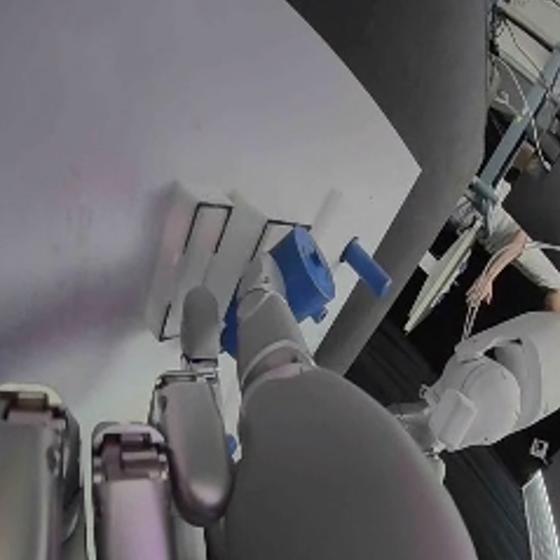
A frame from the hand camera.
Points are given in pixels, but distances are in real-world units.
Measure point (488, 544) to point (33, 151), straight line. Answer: Just about 213.3 centimeters.
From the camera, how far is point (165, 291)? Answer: Looks like 12.7 centimeters.
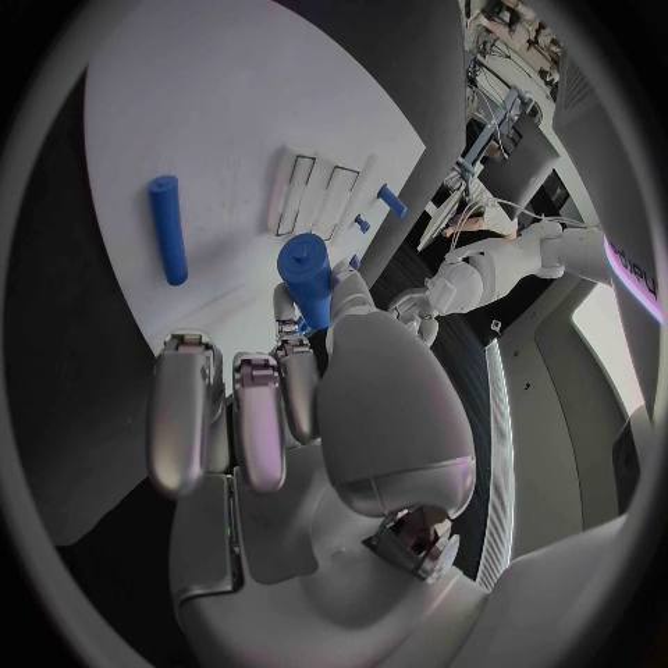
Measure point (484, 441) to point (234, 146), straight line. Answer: Just about 225.2 centimeters.
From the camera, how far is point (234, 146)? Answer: Looks like 7.7 centimeters.
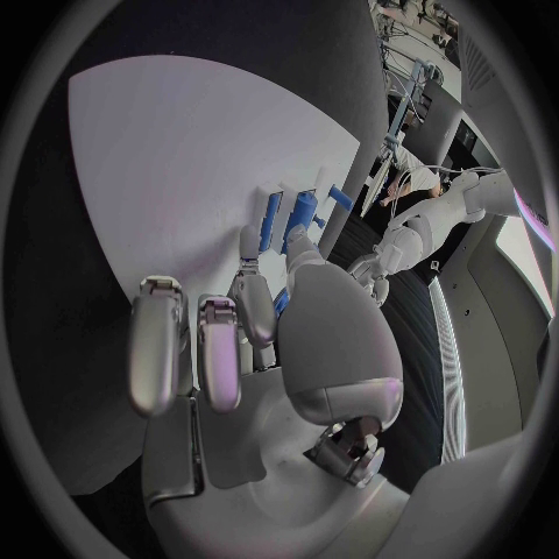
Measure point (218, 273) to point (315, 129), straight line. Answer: Just about 15.5 centimeters.
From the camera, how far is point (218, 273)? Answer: Looks like 14.3 centimeters.
